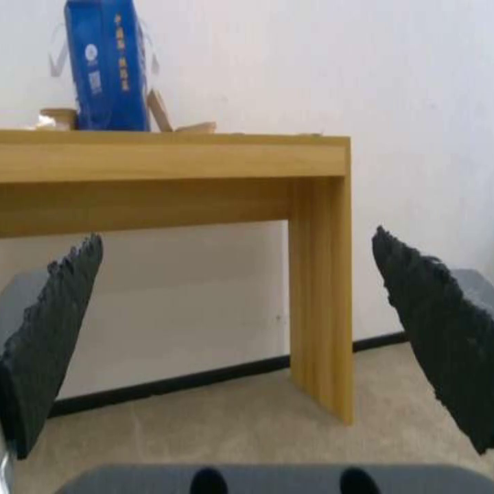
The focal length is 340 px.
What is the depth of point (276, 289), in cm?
161.7
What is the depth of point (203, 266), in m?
1.511
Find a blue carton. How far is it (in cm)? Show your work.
Pixel: (106, 38)
Endpoints: (72, 69), (144, 61)
Size in pixels = sqrt((144 - 72)^2 + (69 - 61)^2) = 72 px
Real size ≈ 21.0 cm
Depth = focal length * real size / size in pixels = 340 * 21.0 / 72 = 99.2 cm
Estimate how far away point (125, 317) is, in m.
1.413
